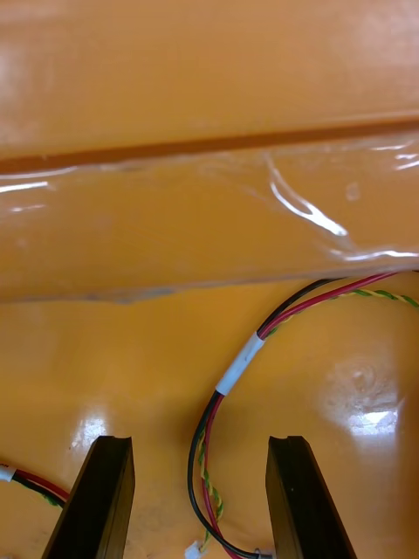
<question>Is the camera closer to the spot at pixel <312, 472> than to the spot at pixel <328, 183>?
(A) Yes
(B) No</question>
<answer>B</answer>
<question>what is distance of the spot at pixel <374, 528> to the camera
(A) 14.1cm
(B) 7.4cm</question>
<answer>A</answer>
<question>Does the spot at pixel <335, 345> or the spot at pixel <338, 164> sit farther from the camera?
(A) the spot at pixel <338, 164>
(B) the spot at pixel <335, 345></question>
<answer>B</answer>
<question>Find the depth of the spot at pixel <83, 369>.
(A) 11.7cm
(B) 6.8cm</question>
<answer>A</answer>
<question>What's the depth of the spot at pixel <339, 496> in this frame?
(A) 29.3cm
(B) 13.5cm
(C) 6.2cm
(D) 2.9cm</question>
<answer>B</answer>
